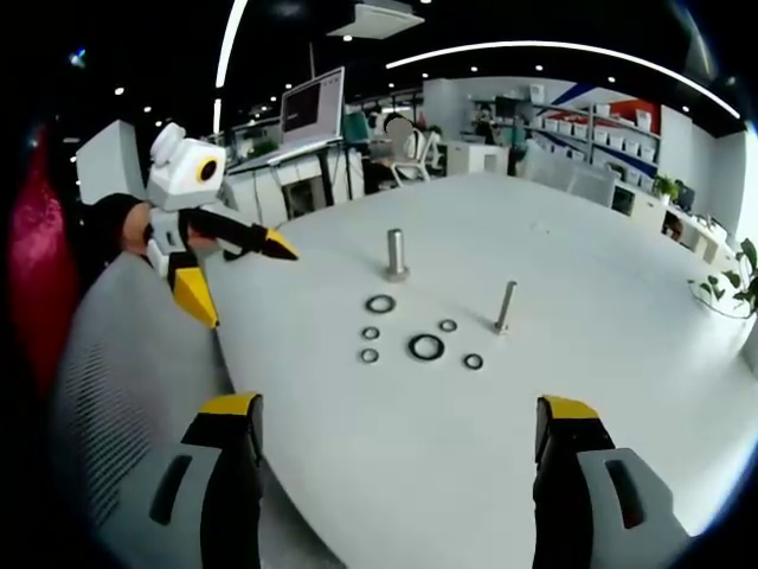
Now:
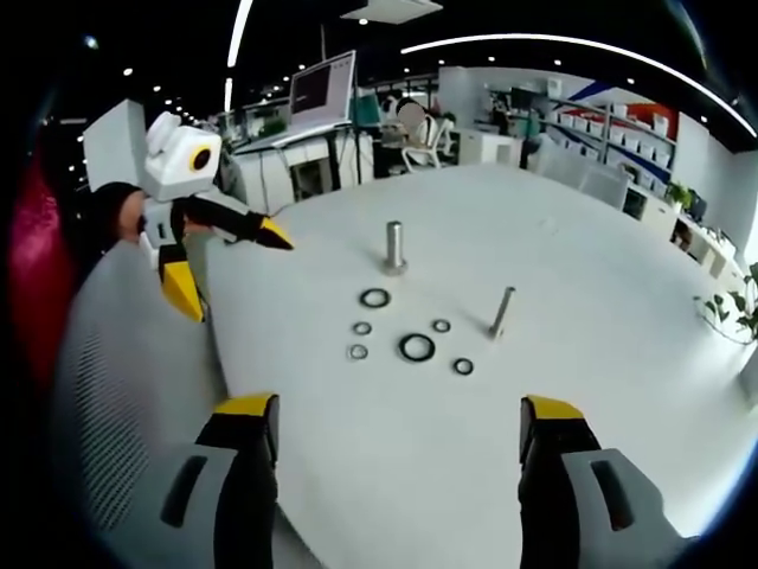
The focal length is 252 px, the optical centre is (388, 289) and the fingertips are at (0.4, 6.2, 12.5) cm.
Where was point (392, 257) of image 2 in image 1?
[394, 264]
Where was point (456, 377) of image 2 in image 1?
[466, 372]
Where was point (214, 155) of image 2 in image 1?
[220, 167]
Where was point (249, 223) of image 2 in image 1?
[253, 235]
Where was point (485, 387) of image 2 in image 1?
[495, 381]
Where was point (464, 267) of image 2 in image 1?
[464, 270]
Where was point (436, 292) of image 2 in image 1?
[439, 295]
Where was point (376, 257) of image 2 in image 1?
[378, 266]
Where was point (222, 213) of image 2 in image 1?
[227, 225]
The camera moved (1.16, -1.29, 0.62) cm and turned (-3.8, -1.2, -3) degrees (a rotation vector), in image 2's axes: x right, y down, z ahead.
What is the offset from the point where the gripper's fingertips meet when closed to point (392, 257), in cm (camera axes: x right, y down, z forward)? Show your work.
Match in image 1: (394, 264)
Lens distortion: small
With the camera's turn undone = (394, 264) rotated by (3.8, 1.2, 3) degrees = (401, 247)
Disparity in y = 247 - 257 = -10 px
Pixels from centre = 247 - 289 = -42 px
Depth = (focal length * move down - pixels from centre * move ahead) / disparity = (252 * (-1.29) - (-42) * 0.62) / (-10) = (-325.08 - (-26.04)) / (-10) = -299.04 / (-10) = 29.9 cm
Right of the camera = (x - centre x) * depth / focal length = (392 - 388) * 29.9 / 252 = 0.5 cm
Down from the camera = (y - centre y) * depth / focal length = (257 - 289) * 29.9 / 252 = -3.8 cm
Offset = (right, down, depth) - fingertips = (0.5, -3.8, 29.9) - (0.4, 6.2, 12.5) = (0.1, -10.0, 17.4) cm
Between the fingers? no
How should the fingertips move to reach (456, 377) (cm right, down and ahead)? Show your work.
Match in image 1: (466, 372)
Lens distortion: small
With the camera's turn undone = (466, 372) rotated by (3.8, 1.2, 3) degrees = (466, 358)
Disparity in y = 358 - 377 = -19 px
Pixels from centre = 358 - 289 = 69 px
Depth = (focal length * move down - pixels from centre * move ahead) / disparity = (252 * (-1.29) - 69 * 0.62) / (-19) = (-325.08 - 42.78) / (-19) = -367.86 / (-19) = 19.4 cm
Right of the camera ~ 5.6 cm
Down from the camera ~ 7.2 cm
Offset = (right, down, depth) - fingertips = (5.6, 7.2, 19.4) - (0.4, 6.2, 12.5) = (5.2, 1.0, 6.9) cm
Between the fingers? no
